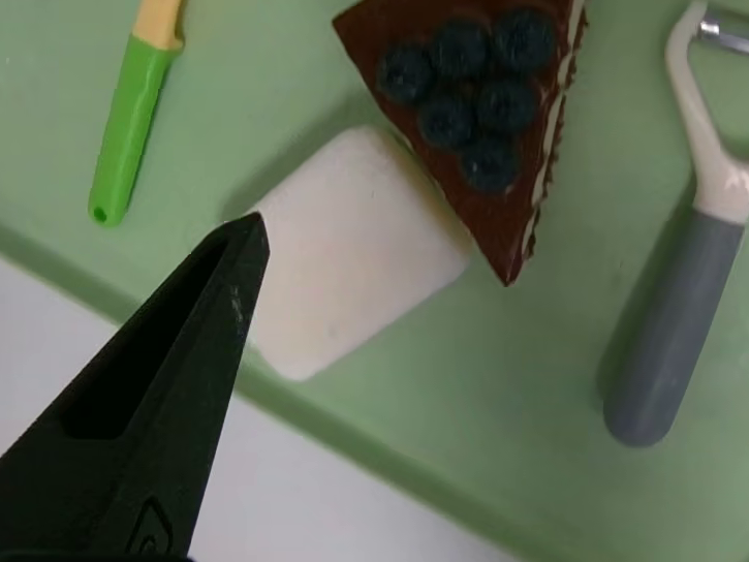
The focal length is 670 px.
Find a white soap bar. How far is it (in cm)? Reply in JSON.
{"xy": [366, 235], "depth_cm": 21.5}
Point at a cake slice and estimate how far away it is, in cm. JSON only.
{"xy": [458, 38], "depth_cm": 16.9}
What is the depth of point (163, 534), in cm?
7.6
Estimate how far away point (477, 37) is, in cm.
16.8
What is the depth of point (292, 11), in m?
0.226
